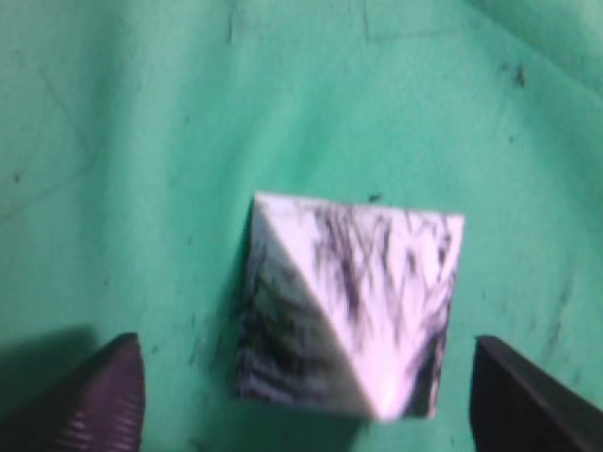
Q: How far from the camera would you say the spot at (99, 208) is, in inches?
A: 6.1 inches
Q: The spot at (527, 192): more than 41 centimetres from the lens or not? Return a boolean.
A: false
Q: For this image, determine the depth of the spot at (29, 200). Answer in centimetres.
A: 15.2 centimetres
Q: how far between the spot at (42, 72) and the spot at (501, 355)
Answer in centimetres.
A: 13.8 centimetres
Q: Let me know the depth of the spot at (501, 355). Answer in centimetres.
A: 9.8 centimetres
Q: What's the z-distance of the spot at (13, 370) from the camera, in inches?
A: 6.1 inches
